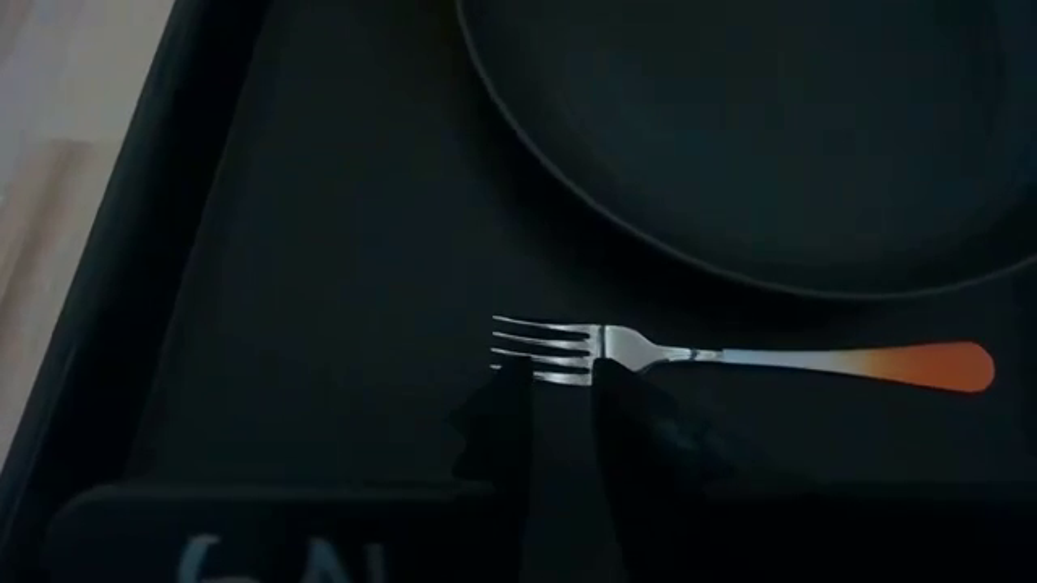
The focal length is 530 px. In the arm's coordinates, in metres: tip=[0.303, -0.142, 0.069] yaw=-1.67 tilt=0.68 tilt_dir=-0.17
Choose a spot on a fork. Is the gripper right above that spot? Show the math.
Fork: at (731, 357)
Where the gripper would land: (539, 422)
Offset right in the image ≈ 0.068 m
Offset up in the image ≈ 0.023 m
Image right, in the arm's axes = (cos(yaw), sin(yaw)) = (cos(-1.67), sin(-1.67)) = (-0.099, -0.995)
Image up, in the arm's axes = (-sin(yaw), cos(yaw)) = (0.995, -0.099)
Move = offset right × image right + offset up × image up = 0.068 × (-0.099, -0.995) + 0.023 × (0.995, -0.099) = (0.016, -0.070) m
Goal = tip + move = (0.303, -0.142) + (0.016, -0.070) = (0.319, -0.212) m
Distance to move = √(0.016² + (-0.070)²) = 0.072 m
Lined up (within 0.02 m)? 0.072 ≥ 0.02, so no
